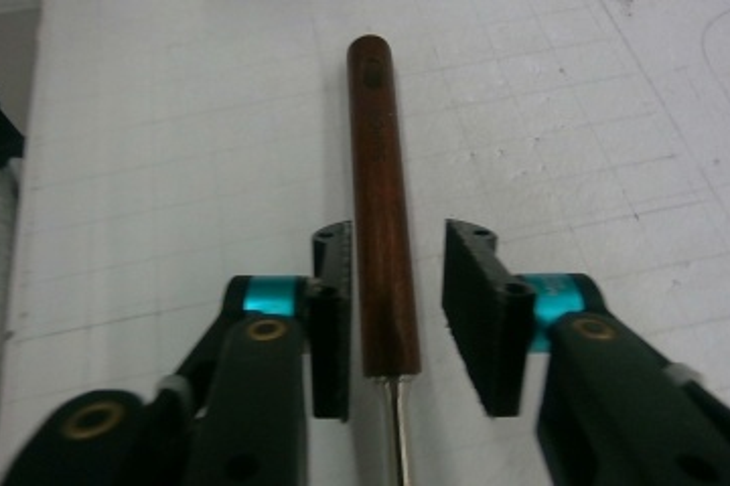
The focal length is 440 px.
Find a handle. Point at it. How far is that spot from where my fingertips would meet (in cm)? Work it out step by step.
Where the fingertips would meet: at (389, 268), depth ≈ 11.2 cm
Handle: at (388, 325), depth ≈ 12.3 cm
Forward = object depth - fingertip depth = 12.3 - 11.2 = 1.1 cm
Right of the fingertips ≈ 0.1 cm
Down from the fingertips ≈ 1.7 cm
Straight-line distance = √(forward² + right² + down²) = √(1.1² + 0.1² + 1.7²) = 2.0 cm
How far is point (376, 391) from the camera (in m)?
0.133
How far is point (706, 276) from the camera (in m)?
0.142
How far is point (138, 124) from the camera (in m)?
0.175
